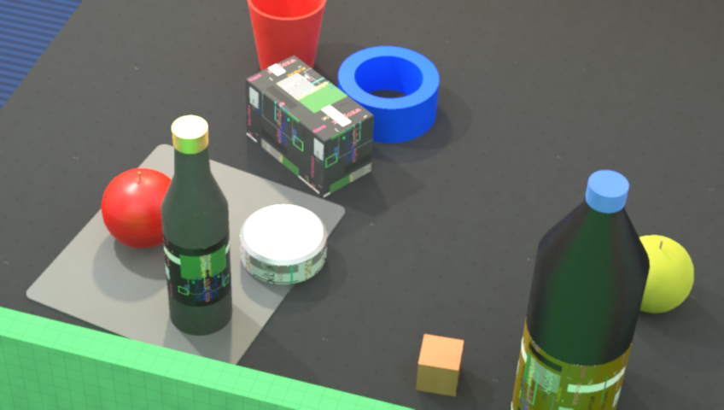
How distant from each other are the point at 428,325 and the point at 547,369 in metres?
0.23

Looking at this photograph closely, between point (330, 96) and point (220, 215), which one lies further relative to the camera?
point (330, 96)

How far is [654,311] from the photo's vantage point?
138.2cm

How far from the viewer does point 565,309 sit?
3.657ft

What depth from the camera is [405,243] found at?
1.47 m

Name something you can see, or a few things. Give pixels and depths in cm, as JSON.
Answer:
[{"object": "box", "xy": [309, 125], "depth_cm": 147.5}, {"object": "cup", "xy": [286, 32], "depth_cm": 158.9}]

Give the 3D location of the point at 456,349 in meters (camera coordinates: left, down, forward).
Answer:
(-0.086, 0.132, 1.315)

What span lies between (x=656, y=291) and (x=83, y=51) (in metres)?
0.73

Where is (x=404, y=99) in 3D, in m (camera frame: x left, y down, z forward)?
(-0.046, -0.114, 1.558)

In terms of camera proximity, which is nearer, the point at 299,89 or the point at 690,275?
the point at 690,275

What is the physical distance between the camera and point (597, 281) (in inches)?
43.06

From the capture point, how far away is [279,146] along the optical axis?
1.53 m

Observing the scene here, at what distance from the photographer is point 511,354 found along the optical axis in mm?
1361

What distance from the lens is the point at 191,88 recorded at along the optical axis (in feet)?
5.37

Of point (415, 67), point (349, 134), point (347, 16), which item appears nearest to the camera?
point (349, 134)

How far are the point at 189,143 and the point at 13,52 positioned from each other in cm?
168.7

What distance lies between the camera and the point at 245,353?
4.434 feet

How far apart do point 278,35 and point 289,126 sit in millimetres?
143
